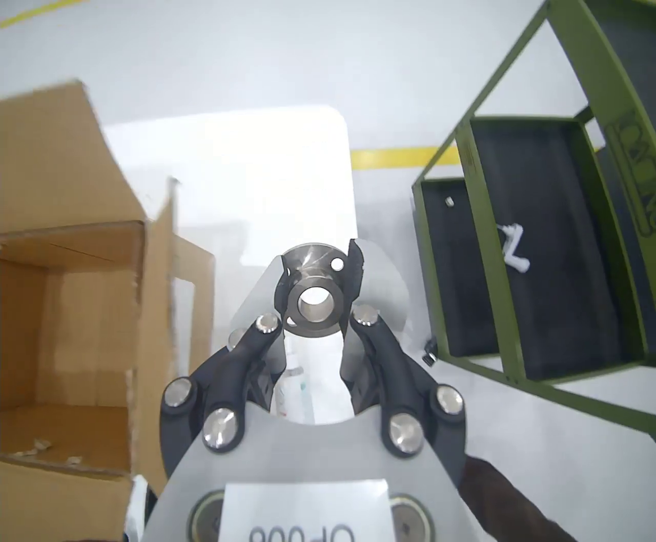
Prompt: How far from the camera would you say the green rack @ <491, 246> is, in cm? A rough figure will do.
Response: 55 cm

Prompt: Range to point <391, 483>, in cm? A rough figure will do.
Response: 5 cm

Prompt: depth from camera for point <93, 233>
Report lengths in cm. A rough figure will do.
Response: 25 cm

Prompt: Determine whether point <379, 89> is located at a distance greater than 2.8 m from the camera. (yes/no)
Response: No

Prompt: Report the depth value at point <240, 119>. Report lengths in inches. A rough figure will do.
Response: 17 in

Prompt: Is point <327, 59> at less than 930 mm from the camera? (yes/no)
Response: No

